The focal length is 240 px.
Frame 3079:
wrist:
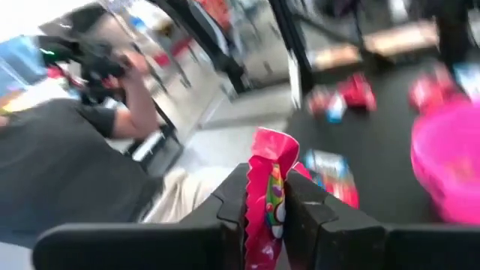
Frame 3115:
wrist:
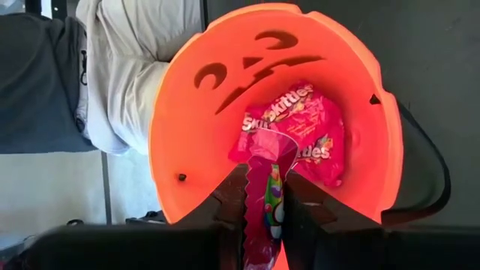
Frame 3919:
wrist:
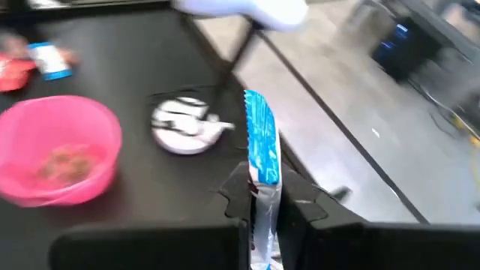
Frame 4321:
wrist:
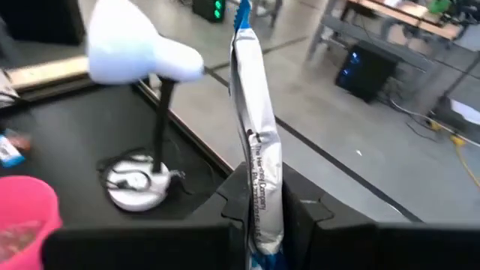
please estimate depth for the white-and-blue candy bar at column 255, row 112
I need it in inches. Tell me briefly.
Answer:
Close to 3.2 inches.
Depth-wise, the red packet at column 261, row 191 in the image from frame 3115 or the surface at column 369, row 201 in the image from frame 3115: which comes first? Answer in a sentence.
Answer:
The closer one is the red packet at column 261, row 191 in the image from frame 3115.
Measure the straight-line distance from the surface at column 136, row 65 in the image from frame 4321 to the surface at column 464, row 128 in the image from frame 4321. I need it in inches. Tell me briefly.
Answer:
About 124.3 inches, straight-line.
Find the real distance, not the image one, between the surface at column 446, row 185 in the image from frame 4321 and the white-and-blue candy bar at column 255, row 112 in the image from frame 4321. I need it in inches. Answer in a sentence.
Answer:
I get 96.9 inches.
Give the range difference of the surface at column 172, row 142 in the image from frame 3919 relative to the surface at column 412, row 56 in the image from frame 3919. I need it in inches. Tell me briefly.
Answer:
About -70.5 inches.
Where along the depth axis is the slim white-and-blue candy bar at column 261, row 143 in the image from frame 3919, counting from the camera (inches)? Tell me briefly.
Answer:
Depth: 3.1 inches.
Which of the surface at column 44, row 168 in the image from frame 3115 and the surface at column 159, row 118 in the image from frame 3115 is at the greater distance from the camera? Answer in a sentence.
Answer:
The surface at column 44, row 168 in the image from frame 3115 is further.
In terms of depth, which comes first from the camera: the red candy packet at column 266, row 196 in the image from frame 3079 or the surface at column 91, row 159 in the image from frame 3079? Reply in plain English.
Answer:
The red candy packet at column 266, row 196 in the image from frame 3079, I think.
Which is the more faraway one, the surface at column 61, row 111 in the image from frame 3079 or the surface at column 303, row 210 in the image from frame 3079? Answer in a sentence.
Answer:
It's the surface at column 61, row 111 in the image from frame 3079.
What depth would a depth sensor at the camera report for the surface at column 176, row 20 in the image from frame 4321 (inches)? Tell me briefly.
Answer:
Approximately 128.3 inches.
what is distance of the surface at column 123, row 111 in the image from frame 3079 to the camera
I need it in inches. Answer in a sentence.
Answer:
The surface at column 123, row 111 in the image from frame 3079 sits about 31.3 inches away.
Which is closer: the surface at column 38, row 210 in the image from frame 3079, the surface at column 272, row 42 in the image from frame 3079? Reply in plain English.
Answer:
The surface at column 38, row 210 in the image from frame 3079, it seems.
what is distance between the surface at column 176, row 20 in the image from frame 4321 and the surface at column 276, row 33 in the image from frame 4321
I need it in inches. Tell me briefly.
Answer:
Roughly 55.9 inches.
